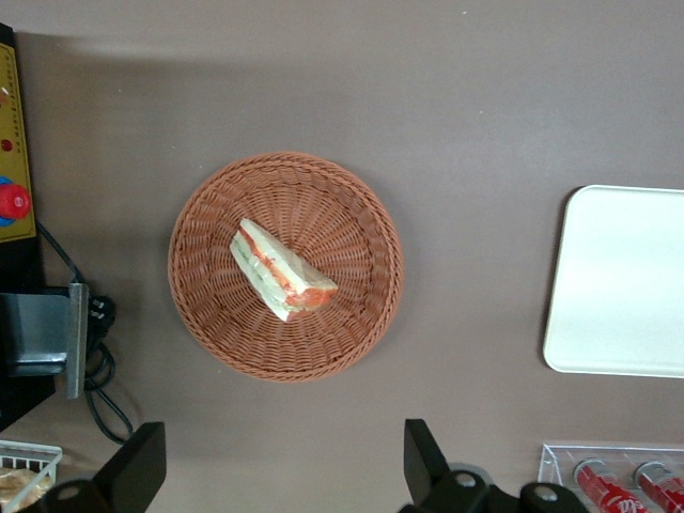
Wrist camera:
Which would leave more of the scene visible when the robot holds it up to its camera, the plastic-wrapped sandwich at (293,289) or the basket at (307,200)?
the plastic-wrapped sandwich
Scanned at equal distance, which of the basket at (307,200) or the plastic-wrapped sandwich at (293,289) would fill fewer pixels of a time-of-flight sensor's image?
the plastic-wrapped sandwich
